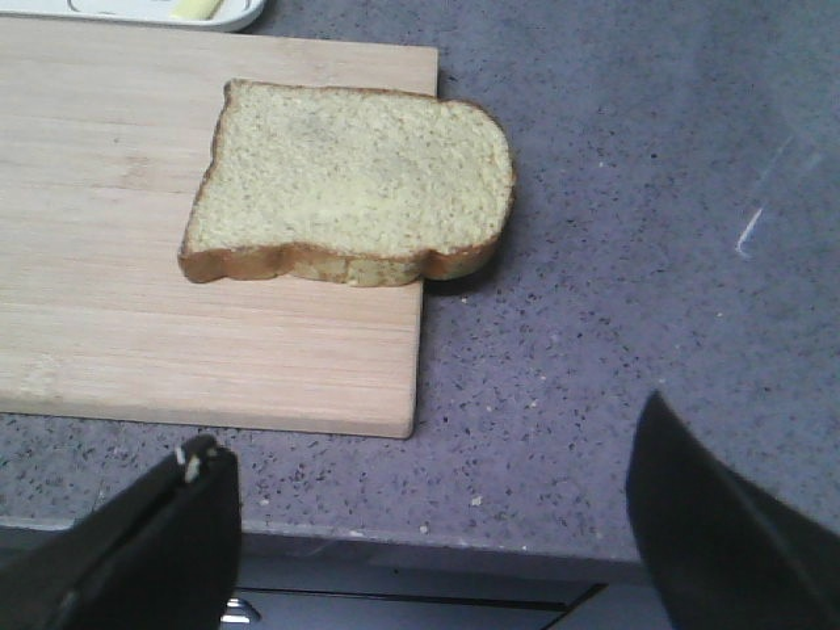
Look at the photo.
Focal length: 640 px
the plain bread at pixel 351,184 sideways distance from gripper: 0.034 m left
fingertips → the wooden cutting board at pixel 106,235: 0.233 m
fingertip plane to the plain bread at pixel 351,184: 0.195 m
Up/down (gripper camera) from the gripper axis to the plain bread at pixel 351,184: Up
